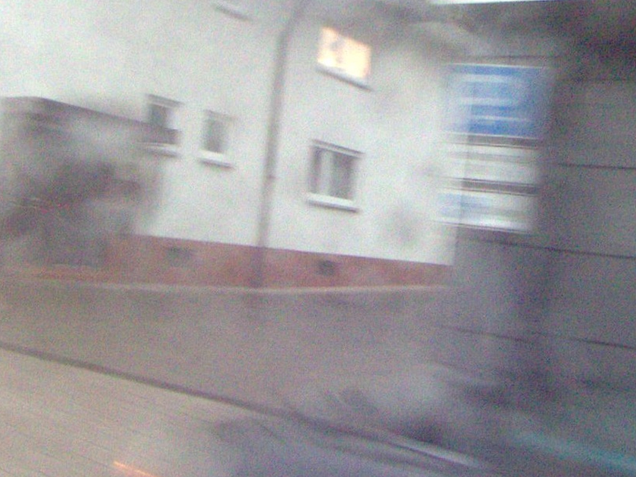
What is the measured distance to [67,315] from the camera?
9.32 meters

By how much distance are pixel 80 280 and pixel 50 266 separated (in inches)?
20.4

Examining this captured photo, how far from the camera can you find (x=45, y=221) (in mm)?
12262

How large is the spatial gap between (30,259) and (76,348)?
4.85 m

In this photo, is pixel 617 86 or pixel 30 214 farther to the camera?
pixel 30 214

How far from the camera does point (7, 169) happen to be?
11173 mm

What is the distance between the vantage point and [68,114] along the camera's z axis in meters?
12.0

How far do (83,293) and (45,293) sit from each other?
664 mm

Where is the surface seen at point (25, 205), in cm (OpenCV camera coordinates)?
(-455, -49, 1201)

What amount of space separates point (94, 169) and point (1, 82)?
6.81ft

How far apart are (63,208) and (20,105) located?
182cm

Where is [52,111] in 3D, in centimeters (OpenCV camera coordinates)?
(-396, -182, 1152)

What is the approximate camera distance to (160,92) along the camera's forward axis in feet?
44.7

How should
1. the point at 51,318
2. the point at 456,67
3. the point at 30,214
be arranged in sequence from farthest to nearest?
the point at 30,214 → the point at 51,318 → the point at 456,67

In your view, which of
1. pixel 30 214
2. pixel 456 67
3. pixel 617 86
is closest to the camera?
pixel 456 67

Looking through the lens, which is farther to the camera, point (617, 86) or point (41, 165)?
point (41, 165)

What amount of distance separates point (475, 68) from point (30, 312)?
21.7 feet

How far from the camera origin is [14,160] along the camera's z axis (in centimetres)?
1136

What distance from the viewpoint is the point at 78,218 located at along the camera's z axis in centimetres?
1273

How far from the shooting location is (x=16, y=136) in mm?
11514

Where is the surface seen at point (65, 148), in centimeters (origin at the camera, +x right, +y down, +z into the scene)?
(-406, -138, 1240)

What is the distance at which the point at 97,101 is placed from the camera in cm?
1264

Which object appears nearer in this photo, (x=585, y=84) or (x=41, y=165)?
(x=585, y=84)
